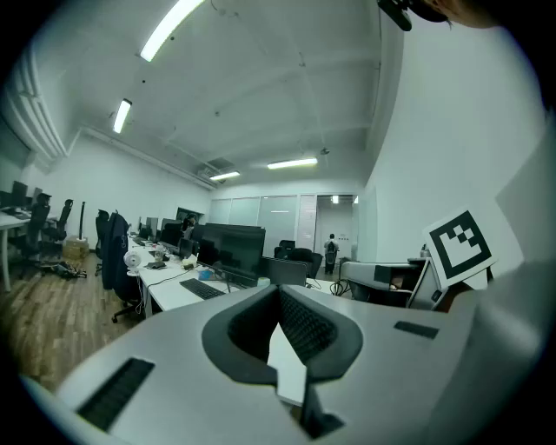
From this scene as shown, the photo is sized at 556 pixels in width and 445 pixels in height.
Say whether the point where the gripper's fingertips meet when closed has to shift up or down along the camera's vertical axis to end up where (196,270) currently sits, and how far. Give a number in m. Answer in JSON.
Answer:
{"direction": "down", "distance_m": 0.469}

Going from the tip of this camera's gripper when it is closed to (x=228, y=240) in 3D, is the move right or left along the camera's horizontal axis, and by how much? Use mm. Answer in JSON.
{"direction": "left", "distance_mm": 439}

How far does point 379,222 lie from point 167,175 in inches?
258.70

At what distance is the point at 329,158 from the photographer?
384.1 centimetres

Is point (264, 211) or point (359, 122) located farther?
point (264, 211)

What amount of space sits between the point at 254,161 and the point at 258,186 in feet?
3.29

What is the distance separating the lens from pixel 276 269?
0.95m

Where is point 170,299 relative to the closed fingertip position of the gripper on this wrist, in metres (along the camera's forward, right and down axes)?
(0.493, -0.670, 0.426)

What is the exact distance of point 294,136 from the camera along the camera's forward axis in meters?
3.28

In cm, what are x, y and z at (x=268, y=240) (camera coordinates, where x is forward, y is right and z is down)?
(420.4, -30.8, 60.4)

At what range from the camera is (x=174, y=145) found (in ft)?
10.28

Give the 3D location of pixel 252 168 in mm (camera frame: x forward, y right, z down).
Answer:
(4762, -994, -2049)

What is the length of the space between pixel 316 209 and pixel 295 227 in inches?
32.51

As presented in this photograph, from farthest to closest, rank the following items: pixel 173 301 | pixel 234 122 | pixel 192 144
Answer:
pixel 192 144 > pixel 234 122 > pixel 173 301

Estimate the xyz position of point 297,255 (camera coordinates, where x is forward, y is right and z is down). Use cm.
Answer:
(203.7, 30.5, 54.7)

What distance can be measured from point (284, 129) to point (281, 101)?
34.80 inches

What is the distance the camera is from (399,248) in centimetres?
129.0

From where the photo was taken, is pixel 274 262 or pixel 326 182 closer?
pixel 274 262

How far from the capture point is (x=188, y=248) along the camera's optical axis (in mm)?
1494

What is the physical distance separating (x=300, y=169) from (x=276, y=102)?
7.360 ft

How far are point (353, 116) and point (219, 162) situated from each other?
4.88 m

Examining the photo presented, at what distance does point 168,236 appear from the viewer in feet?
6.59

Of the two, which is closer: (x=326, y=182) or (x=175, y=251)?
(x=175, y=251)

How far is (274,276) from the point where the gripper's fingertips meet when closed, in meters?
0.91

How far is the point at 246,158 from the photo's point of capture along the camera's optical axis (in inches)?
178.40

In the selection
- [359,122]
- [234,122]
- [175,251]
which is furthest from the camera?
[234,122]

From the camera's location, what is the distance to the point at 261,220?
4436 mm
